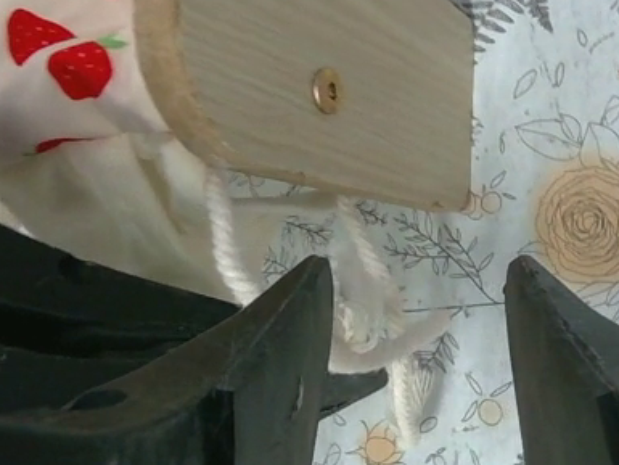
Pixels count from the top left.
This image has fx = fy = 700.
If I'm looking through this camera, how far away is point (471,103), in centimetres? ~25.9 cm
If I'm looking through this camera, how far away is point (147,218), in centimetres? ~18.8 cm
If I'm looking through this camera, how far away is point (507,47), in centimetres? ~25.2 cm
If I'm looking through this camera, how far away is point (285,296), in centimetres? ~11.8 cm
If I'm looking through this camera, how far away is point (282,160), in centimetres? ~16.4 cm
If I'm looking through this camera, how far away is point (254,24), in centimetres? ~15.6 cm
